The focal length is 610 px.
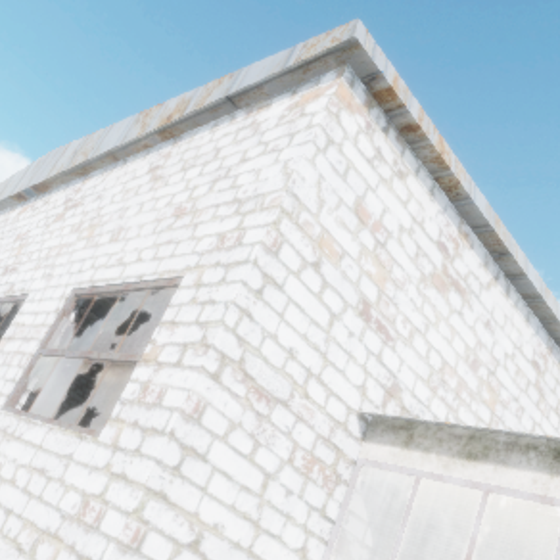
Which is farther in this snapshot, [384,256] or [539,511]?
[539,511]

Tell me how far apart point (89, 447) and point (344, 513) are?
9.81 ft

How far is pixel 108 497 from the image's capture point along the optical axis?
553cm

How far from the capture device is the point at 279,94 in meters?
8.62

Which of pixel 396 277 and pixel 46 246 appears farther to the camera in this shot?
pixel 46 246

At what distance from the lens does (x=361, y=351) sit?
7716 mm

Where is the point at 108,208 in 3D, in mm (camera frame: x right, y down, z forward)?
(-2997, -1256, 10301)

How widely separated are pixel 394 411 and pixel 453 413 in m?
1.37

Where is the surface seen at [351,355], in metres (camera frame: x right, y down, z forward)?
(0.79, 0.90, 7.58)

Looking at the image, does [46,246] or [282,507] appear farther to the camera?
[46,246]

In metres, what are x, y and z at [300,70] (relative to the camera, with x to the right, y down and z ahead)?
(0.20, -2.71, 8.20)

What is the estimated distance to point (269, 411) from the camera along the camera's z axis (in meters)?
6.53

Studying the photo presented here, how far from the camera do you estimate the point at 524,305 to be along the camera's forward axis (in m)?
10.8

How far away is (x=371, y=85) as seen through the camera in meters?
8.05

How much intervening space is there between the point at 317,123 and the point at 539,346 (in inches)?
235

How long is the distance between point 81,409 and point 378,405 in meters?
19.3

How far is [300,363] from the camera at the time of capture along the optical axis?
22.7ft

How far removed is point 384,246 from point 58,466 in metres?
4.79

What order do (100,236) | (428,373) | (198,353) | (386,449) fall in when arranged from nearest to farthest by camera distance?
(198,353), (386,449), (428,373), (100,236)

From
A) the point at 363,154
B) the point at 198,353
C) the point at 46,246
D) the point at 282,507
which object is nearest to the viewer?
the point at 198,353

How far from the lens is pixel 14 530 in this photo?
20.1 ft

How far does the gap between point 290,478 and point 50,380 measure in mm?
19224

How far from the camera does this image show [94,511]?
217 inches
